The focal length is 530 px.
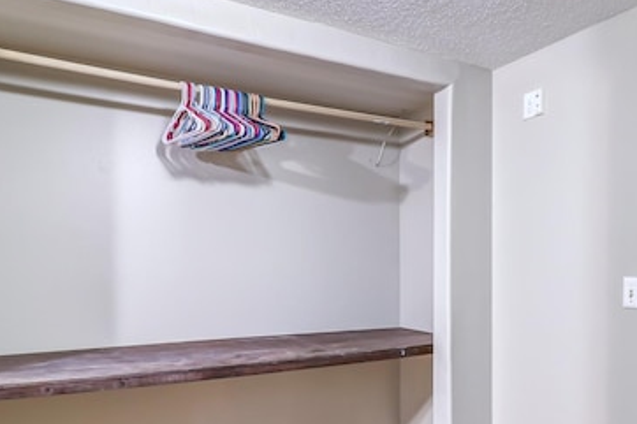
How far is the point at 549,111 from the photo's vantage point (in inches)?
86.8

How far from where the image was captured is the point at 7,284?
92.6 inches

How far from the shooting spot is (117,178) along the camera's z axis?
8.44 feet

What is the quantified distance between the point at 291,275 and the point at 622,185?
5.52 feet

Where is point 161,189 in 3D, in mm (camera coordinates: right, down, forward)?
(-723, -94, 2645)

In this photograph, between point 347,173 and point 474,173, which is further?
point 347,173

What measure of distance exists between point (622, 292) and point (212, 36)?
1.76 meters

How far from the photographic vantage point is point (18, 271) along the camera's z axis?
2373 mm

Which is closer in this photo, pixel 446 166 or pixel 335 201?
pixel 446 166

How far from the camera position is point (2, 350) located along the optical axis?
2309 mm

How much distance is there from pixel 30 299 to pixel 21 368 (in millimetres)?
443

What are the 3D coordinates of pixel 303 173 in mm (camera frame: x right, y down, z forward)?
(-65, -200, 2957)

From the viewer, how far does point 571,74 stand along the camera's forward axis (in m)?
2.12

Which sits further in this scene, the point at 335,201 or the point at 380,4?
the point at 335,201

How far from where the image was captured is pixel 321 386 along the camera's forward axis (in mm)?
2891

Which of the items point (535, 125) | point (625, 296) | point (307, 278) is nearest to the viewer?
point (625, 296)

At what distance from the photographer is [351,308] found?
2997mm

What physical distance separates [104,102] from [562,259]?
6.92 feet

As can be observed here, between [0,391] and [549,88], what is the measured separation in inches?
90.2

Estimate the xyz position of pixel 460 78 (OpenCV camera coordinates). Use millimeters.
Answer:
(663, -609, 2463)

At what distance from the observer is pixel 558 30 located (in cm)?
210

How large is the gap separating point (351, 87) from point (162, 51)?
82cm

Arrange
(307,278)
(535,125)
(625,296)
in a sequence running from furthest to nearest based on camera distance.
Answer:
(307,278), (535,125), (625,296)
